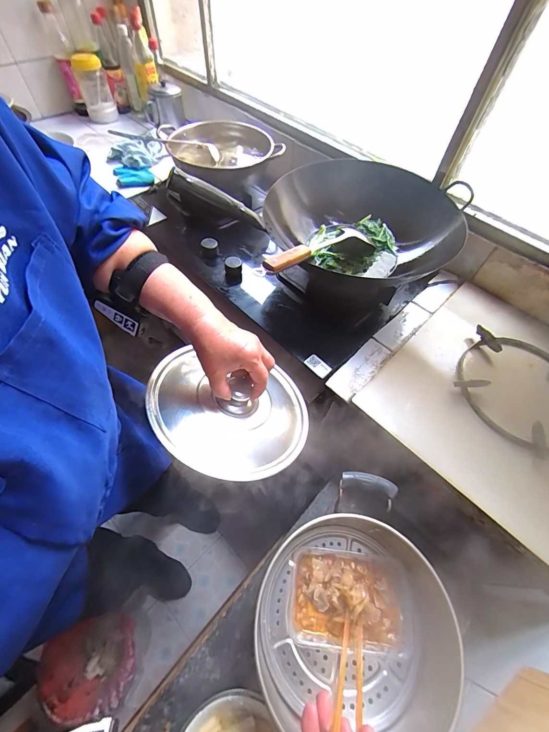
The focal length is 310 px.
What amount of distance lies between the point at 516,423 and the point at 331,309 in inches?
14.36

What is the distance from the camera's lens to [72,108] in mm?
845

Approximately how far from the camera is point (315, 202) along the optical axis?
0.605 m

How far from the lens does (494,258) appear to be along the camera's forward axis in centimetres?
58.9

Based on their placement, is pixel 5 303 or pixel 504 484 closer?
pixel 5 303

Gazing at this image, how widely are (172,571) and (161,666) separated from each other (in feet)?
0.731

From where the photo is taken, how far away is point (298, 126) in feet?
2.289

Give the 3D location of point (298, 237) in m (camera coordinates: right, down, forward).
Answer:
(0.047, -0.256, 0.611)

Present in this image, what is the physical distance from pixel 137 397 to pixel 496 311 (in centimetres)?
74.2

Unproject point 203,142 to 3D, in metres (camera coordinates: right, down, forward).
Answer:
(-0.161, -0.509, 0.698)

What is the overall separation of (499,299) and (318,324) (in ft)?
1.203

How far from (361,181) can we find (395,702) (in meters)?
0.813

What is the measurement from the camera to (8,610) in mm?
194

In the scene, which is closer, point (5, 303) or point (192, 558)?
point (5, 303)

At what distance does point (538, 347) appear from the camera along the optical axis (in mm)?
556

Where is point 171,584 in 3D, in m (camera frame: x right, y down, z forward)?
(-0.328, 0.697, 0.978)

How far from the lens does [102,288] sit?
1.223 ft

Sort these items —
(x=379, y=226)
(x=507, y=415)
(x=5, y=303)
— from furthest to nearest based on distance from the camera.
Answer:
(x=379, y=226) → (x=507, y=415) → (x=5, y=303)

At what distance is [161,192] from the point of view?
2.615 feet

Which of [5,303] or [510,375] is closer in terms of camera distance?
[5,303]

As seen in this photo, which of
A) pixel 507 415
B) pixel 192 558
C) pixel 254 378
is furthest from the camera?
pixel 192 558

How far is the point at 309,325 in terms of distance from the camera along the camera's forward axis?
63.1 centimetres

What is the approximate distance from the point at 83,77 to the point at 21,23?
135 millimetres
